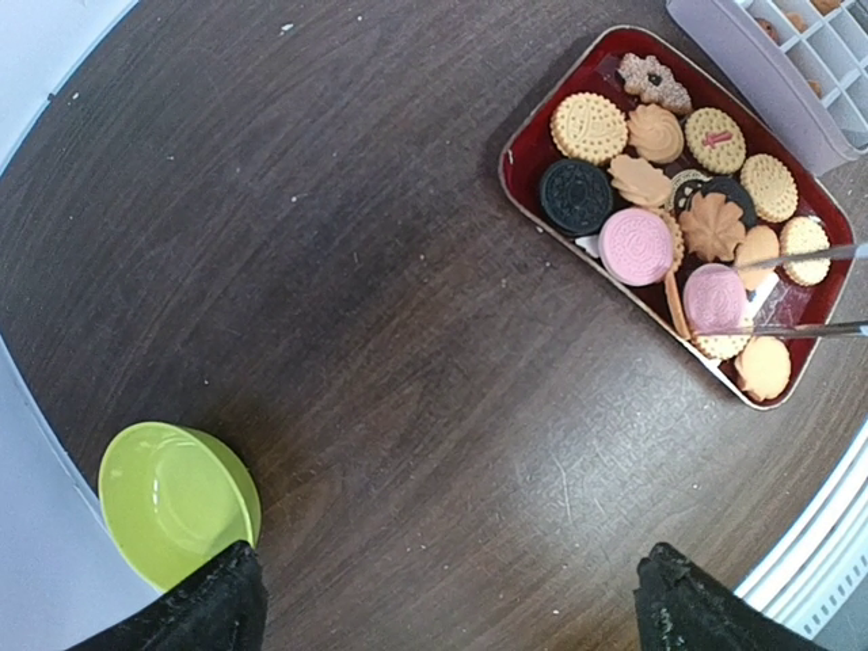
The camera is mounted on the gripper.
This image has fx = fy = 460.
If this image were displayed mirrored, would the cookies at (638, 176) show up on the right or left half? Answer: left
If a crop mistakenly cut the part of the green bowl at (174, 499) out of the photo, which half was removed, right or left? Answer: left
